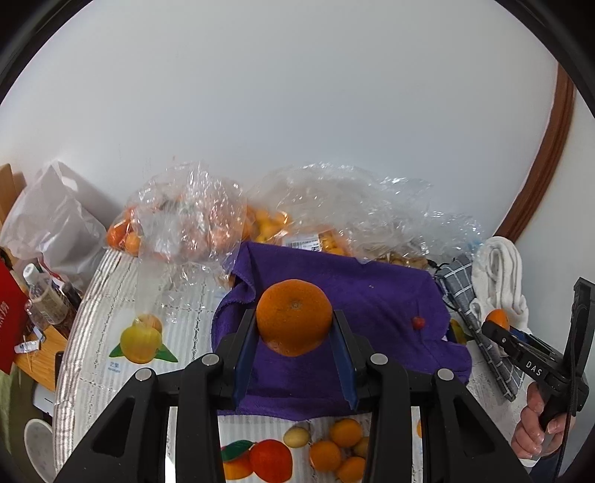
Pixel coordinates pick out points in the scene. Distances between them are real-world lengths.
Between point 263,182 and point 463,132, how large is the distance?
1.333ft

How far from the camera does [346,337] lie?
91 millimetres

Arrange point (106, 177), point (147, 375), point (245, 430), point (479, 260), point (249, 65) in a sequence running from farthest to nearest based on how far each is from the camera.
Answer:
1. point (479, 260)
2. point (106, 177)
3. point (249, 65)
4. point (245, 430)
5. point (147, 375)

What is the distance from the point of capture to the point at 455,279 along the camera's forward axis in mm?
365

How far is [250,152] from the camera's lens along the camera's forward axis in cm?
33.6

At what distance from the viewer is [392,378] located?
0.212 ft

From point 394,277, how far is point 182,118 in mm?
430

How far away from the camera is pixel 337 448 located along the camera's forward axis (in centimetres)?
16.0

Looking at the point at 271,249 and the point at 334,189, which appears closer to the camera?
the point at 271,249

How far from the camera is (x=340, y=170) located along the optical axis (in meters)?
0.337

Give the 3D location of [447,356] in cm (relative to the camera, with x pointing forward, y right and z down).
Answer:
(26.3, 23.2, 14.8)

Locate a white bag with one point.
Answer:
(56, 219)

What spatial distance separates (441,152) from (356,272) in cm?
29.7

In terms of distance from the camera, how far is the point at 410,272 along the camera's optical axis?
35.2cm

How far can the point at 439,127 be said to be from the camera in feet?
1.008

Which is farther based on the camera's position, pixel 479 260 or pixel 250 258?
pixel 479 260

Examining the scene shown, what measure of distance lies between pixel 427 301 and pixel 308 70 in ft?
1.351

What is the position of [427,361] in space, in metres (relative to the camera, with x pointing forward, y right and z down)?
(0.263, 0.191, 0.148)
